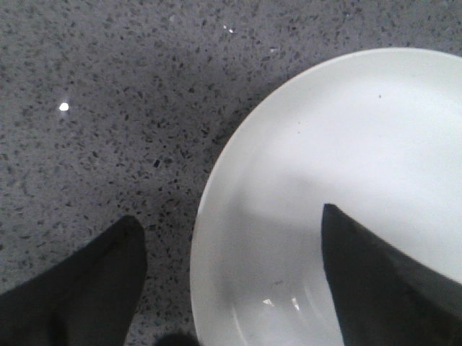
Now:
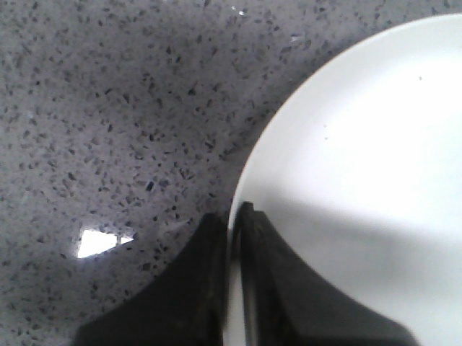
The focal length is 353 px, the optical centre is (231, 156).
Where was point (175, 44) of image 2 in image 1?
[179, 53]
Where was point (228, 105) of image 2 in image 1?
[220, 101]
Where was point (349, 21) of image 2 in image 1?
[315, 37]
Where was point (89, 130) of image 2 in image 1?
[110, 119]
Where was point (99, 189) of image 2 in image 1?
[116, 165]
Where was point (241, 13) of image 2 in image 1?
[230, 30]
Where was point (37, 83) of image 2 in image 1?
[72, 82]
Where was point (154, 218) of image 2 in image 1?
[160, 189]
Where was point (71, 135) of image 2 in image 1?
[96, 123]
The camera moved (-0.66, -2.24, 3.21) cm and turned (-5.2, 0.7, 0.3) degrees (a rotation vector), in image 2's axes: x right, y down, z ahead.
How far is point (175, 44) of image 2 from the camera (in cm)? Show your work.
Match in image 1: (179, 53)
Lens distortion: small
Corrected for the turn = (179, 53) rotated by (5.2, -0.7, -0.3) degrees = (172, 17)
Shift in y = 17 - 44 = -27 px
Pixels from centre = 17 - 156 = -139 px
Depth = (focal length * move down - pixels from centre * move ahead) / shift = (353 * (-2.24) - (-139) * 3.21) / (-27) = (-790.72 - (-446.19)) / (-27) = -344.53 / (-27) = 12.8 cm
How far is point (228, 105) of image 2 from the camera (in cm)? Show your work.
Match in image 1: (220, 101)
Lens distortion: small
Corrected for the turn = (220, 101) rotated by (5.2, -0.7, -0.3) degrees = (215, 68)
Shift in y = 68 - 105 = -37 px
Pixels from centre = 68 - 156 = -88 px
Depth = (focal length * move down - pixels from centre * move ahead) / shift = (353 * (-2.24) - (-88) * 3.21) / (-37) = (-790.72 - (-282.48)) / (-37) = -508.24 / (-37) = 13.7 cm
